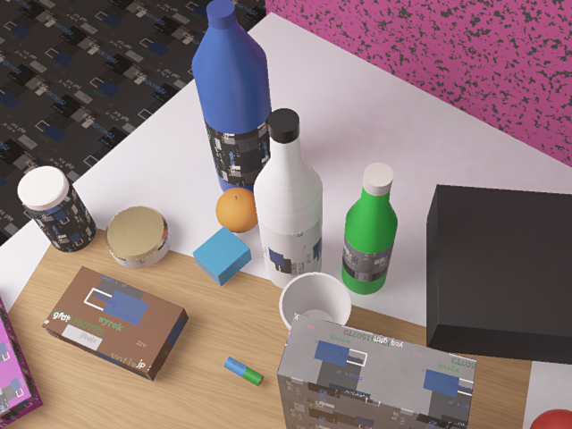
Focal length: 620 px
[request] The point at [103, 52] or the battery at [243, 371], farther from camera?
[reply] the point at [103, 52]
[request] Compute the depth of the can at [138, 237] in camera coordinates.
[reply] 83.0 centimeters
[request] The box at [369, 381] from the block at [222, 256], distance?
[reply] 33.1 centimeters
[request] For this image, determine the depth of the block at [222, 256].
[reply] 81.3 centimeters
